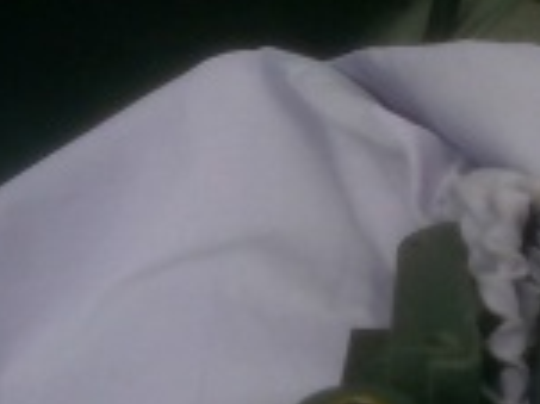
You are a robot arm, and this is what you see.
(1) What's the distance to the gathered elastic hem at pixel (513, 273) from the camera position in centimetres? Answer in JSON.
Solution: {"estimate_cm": 8.8}
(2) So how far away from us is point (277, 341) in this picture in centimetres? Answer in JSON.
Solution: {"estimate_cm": 16.9}
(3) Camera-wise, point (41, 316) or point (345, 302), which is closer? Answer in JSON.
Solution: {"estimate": "point (345, 302)"}
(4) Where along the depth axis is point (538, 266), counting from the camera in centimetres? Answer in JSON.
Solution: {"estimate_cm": 8.9}
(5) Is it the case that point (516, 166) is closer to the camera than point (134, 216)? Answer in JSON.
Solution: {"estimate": true}
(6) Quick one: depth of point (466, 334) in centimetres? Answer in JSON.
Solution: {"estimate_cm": 7.6}
